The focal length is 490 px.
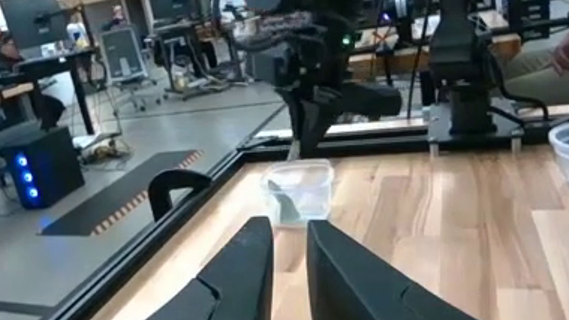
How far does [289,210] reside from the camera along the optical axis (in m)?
0.594

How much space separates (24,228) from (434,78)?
315.9 centimetres

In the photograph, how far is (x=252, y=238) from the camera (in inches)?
3.72

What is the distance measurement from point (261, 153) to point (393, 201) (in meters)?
0.300

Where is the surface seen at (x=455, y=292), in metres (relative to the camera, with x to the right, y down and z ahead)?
(0.144, 0.113, 0.421)

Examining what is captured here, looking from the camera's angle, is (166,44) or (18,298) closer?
(18,298)

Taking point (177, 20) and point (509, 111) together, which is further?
point (177, 20)

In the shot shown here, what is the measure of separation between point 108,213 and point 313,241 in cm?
325.6

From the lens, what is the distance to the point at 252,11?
0.462 metres

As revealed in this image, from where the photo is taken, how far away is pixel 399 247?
0.508 m

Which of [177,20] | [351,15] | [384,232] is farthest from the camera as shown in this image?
[177,20]

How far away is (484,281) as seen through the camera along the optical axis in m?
0.429

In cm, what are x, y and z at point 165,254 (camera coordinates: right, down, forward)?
(-14.4, 11.4, 57.3)

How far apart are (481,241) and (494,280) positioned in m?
0.068

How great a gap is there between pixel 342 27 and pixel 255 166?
1.246 ft

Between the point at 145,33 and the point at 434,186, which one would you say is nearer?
the point at 434,186

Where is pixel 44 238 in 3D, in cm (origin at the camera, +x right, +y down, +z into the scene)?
(-150.1, 49.0, 291.2)

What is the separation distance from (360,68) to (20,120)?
9.865ft

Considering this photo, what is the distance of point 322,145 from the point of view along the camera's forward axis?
81.7 centimetres

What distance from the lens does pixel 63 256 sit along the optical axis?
2624 millimetres

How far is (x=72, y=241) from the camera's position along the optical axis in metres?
2.800

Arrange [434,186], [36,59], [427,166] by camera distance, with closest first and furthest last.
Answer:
[434,186], [427,166], [36,59]

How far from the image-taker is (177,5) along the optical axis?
18.238 feet
